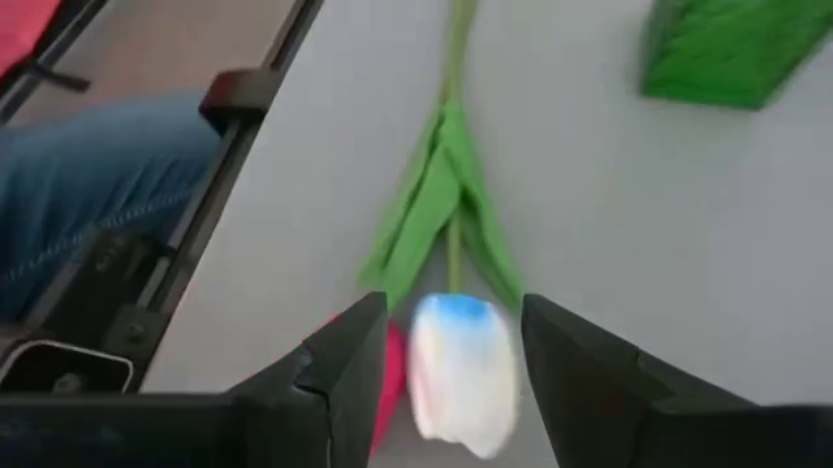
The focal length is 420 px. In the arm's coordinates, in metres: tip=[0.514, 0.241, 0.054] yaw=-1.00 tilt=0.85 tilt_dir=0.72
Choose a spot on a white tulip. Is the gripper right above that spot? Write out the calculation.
White tulip: at (458, 367)
Going straight down, the gripper lands at: (468, 336)
Error right in the picture ≈ -0.004 m
Error up in the picture ≈ -0.009 m
Picture right, in the arm's axes = (cos(yaw), sin(yaw)) = (cos(-1.00), sin(-1.00)) = (0.540, -0.841)
Picture up, in the arm's axes = (-sin(yaw), cos(yaw)) = (0.841, 0.540)
Move = error right · picture right + error up · picture up = -0.004 · (0.540, -0.841) + (-0.009) · (0.841, 0.540) = (-0.010, -0.001) m
Target = tip + move = (0.514, 0.241) + (-0.010, -0.001) = (0.504, 0.240) m
Distance to move = √((-0.010)² + (-0.001)²) = 0.010 m
Lined up (within 0.02 m)? 0.010 < 0.02, so yes
